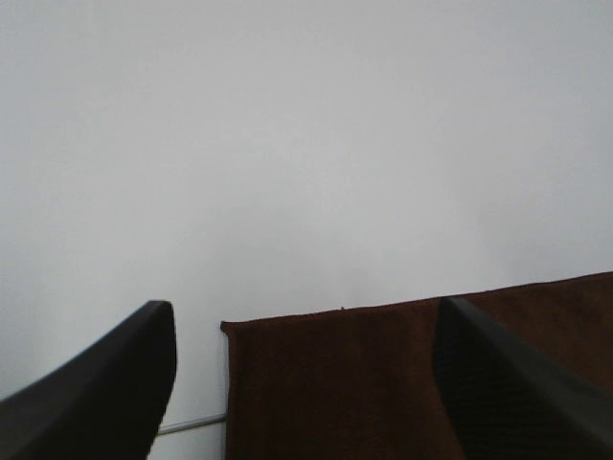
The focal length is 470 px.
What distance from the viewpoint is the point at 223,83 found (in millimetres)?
437

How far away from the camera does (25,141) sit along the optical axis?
36.6 cm

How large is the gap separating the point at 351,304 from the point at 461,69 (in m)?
0.309

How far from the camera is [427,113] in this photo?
43.7 cm

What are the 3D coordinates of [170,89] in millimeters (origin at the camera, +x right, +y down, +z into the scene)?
(-119, -107, 424)

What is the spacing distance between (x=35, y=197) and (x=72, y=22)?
237 mm

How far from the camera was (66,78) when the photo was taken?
420 millimetres

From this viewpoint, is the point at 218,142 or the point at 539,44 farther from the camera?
the point at 539,44

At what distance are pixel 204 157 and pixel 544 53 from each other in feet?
1.309

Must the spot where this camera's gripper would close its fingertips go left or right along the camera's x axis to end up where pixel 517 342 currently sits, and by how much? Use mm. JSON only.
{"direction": "right", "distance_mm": 43}

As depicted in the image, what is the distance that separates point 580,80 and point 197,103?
39.2cm

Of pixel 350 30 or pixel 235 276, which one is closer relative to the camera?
pixel 235 276

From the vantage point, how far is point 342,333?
0.287 m

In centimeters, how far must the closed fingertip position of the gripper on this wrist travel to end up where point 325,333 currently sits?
17.2

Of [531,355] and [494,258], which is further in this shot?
[494,258]

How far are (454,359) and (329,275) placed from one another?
0.674 feet

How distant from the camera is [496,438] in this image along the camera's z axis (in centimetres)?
9.0

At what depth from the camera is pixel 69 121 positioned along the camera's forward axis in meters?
0.385

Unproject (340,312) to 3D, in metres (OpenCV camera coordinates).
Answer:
(0.022, 0.065, 0.296)

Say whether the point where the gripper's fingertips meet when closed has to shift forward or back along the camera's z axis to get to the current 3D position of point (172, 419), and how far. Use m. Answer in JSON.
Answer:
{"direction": "forward", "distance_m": 0.129}

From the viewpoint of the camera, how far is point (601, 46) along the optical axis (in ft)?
1.808

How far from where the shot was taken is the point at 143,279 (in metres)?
0.299

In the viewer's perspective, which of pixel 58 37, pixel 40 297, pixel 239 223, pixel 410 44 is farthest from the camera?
pixel 410 44

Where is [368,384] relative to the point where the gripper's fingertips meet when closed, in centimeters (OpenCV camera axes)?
(3.6, 6.8, 14.8)

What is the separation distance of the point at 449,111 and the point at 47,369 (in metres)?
0.375

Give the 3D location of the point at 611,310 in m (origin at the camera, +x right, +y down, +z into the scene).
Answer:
(0.203, 0.067, 0.316)

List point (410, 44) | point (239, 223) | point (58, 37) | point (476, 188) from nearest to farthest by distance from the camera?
point (239, 223) → point (476, 188) → point (58, 37) → point (410, 44)
